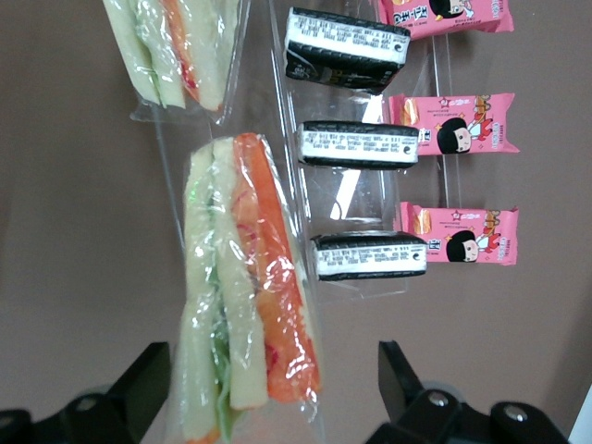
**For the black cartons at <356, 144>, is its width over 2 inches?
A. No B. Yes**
A

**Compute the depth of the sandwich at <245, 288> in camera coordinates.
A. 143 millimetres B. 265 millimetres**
A

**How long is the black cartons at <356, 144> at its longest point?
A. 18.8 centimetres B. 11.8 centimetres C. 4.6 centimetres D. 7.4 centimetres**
D

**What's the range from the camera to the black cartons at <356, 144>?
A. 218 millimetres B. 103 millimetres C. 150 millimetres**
A

